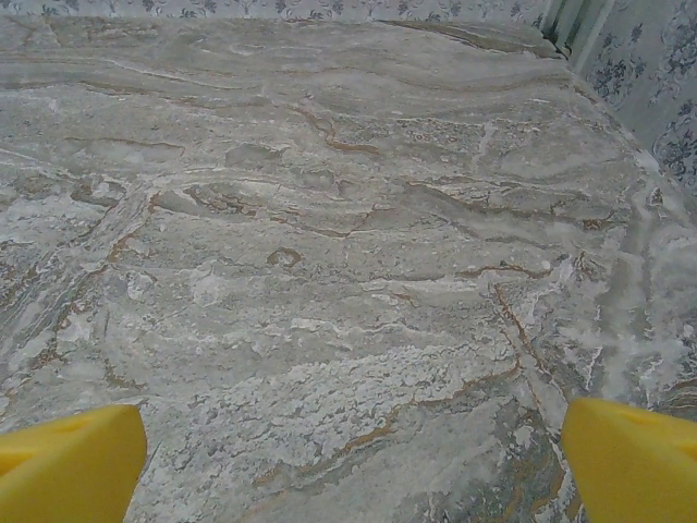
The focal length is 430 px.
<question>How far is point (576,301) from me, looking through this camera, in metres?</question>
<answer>About 0.189 metres from the camera.</answer>
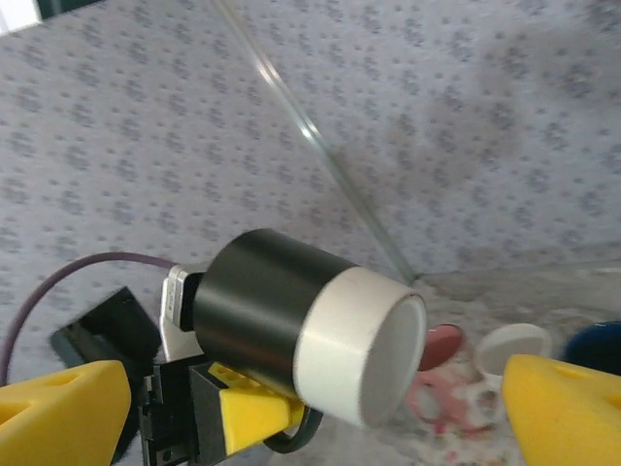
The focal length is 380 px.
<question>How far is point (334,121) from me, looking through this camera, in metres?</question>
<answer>About 0.896 metres from the camera.</answer>
